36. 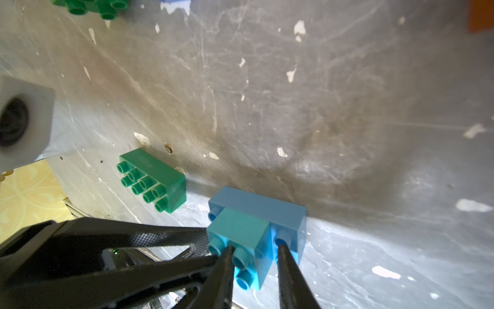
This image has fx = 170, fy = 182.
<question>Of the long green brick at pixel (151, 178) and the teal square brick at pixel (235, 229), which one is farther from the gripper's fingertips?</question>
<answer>long green brick</answer>
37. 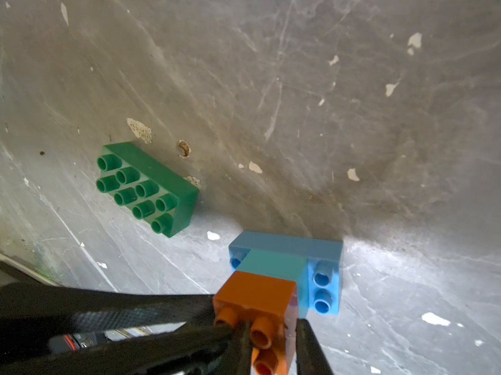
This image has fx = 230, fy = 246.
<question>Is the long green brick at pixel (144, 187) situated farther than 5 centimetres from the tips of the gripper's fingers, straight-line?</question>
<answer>Yes.</answer>
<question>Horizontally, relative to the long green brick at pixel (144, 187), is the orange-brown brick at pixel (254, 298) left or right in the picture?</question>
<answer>right</answer>
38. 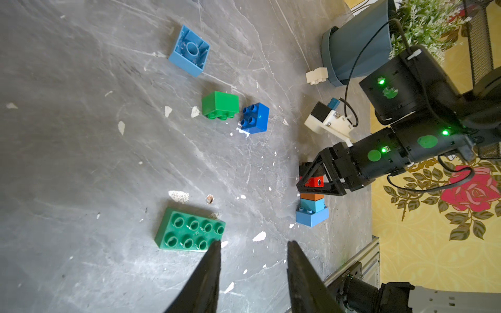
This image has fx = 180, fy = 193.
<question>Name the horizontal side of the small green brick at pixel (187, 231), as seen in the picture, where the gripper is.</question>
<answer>right</answer>
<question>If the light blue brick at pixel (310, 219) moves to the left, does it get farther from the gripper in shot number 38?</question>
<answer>No.</answer>
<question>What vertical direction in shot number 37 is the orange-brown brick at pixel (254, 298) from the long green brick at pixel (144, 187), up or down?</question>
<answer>down</answer>
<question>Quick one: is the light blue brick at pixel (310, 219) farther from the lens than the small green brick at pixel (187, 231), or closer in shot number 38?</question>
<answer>farther</answer>
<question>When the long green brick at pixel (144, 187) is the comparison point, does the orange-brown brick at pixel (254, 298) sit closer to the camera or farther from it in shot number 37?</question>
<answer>closer</answer>
